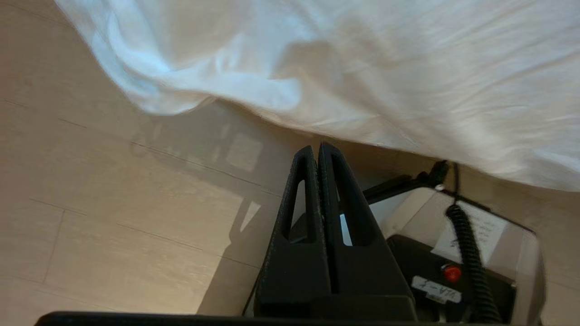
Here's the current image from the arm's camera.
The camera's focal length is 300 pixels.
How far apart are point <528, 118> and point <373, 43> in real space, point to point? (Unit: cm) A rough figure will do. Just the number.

13

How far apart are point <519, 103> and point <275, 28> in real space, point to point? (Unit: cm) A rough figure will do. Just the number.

17

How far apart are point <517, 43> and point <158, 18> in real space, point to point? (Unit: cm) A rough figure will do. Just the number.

23

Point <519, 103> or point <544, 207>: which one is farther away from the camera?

point <544, 207>

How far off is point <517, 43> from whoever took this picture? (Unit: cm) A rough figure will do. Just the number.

16

